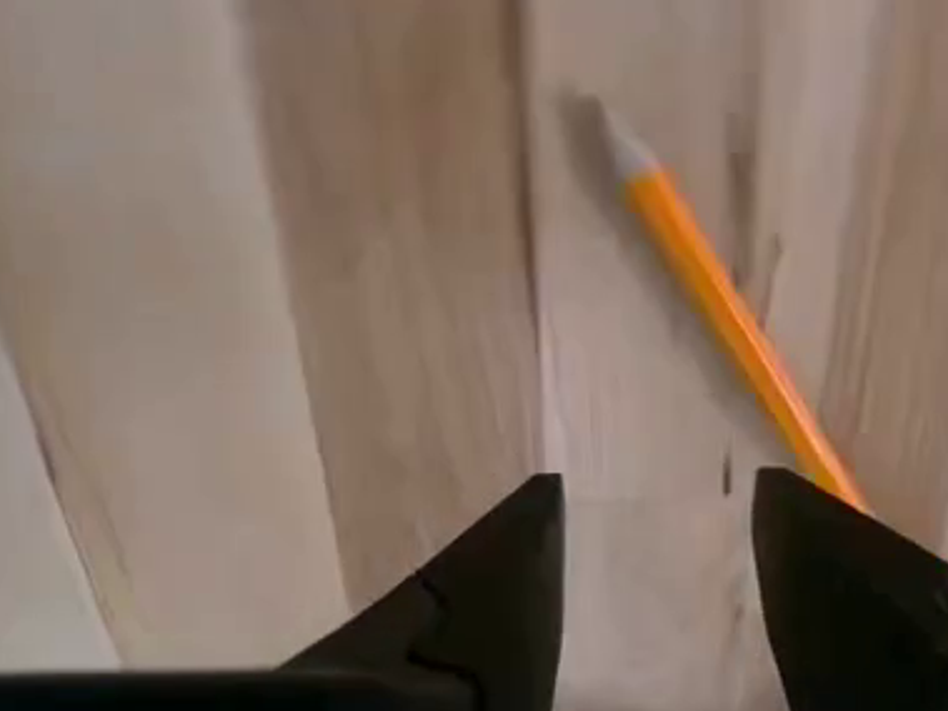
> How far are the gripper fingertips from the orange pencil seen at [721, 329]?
The orange pencil seen at [721, 329] lies roughly 0.047m from the fingertips.
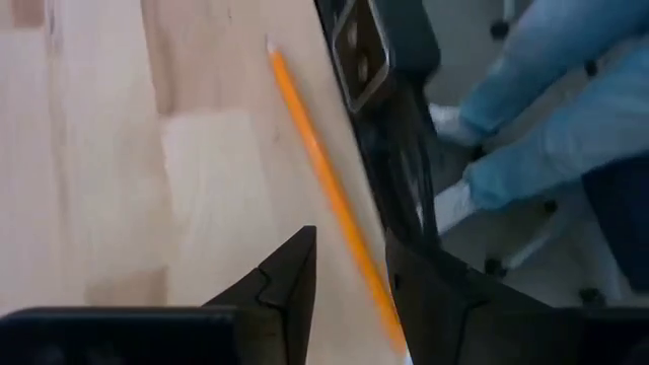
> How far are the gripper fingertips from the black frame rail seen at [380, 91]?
The black frame rail seen at [380, 91] lies roughly 0.071m from the fingertips.
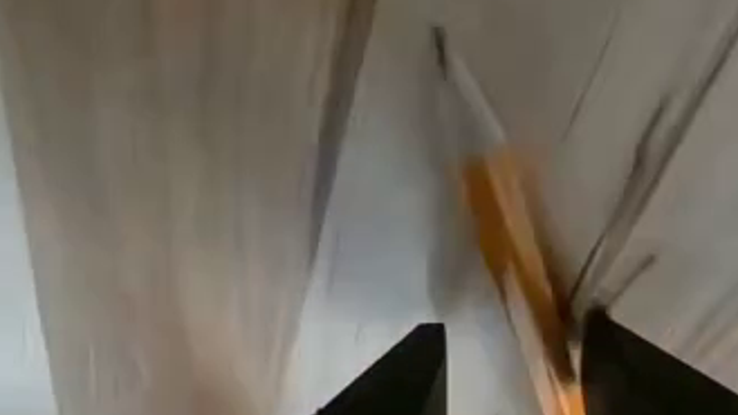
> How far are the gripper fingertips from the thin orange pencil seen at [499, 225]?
The thin orange pencil seen at [499, 225] lies roughly 0.025m from the fingertips.
